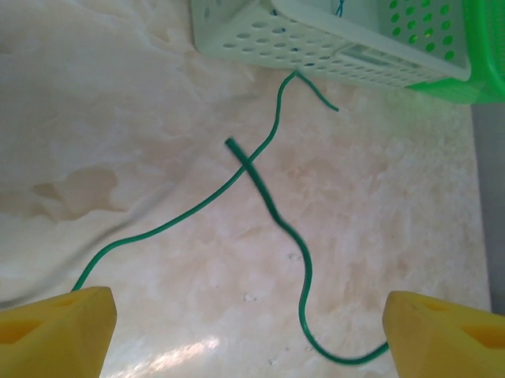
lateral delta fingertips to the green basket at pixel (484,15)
Looks like 20.4 cm to the right.
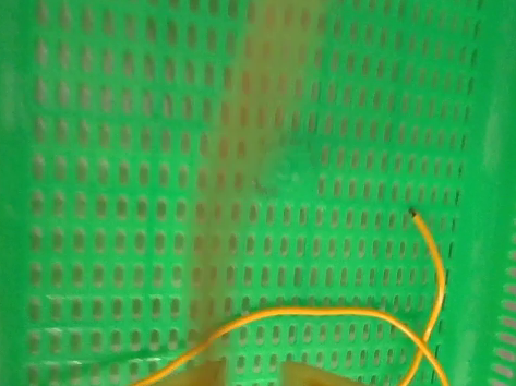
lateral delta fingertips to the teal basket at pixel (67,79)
Looks like 5.8 cm to the left.
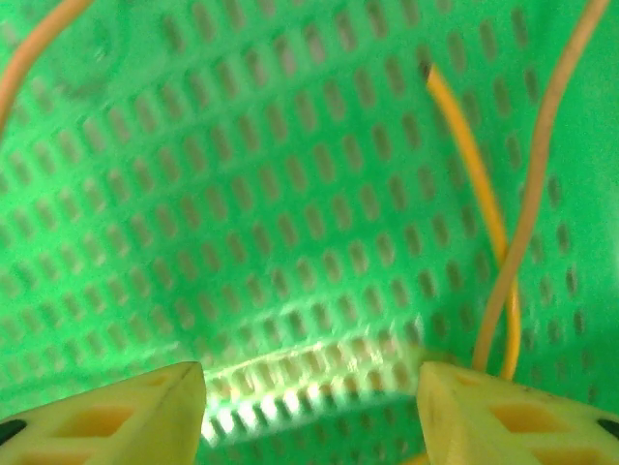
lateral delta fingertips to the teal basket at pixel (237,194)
Looks like 1.7 cm to the left.
